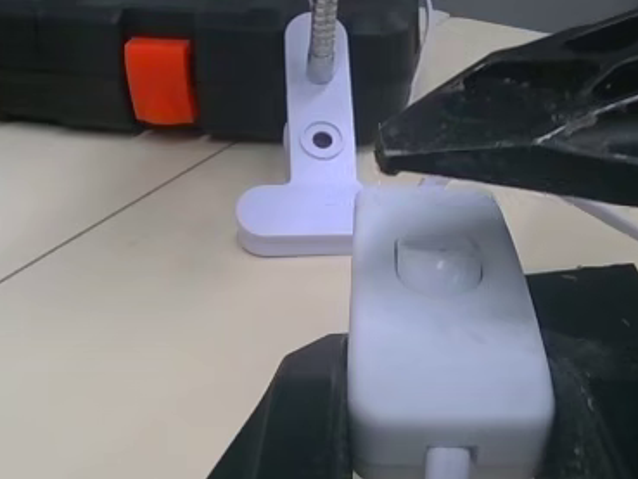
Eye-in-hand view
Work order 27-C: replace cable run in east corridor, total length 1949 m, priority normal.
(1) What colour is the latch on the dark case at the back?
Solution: The latch is a bright orange-red.
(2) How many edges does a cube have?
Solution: Twelve
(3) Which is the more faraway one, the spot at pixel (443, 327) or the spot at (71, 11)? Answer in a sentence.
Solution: Depth comparison of the spot at pixel (443, 327) and the spot at (71, 11): the farther is the spot at (71, 11).
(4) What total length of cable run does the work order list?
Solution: 1949 m
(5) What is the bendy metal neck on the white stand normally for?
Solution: Holding something up at an adjustable angle
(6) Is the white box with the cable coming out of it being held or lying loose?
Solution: Held between the gripper's jaws
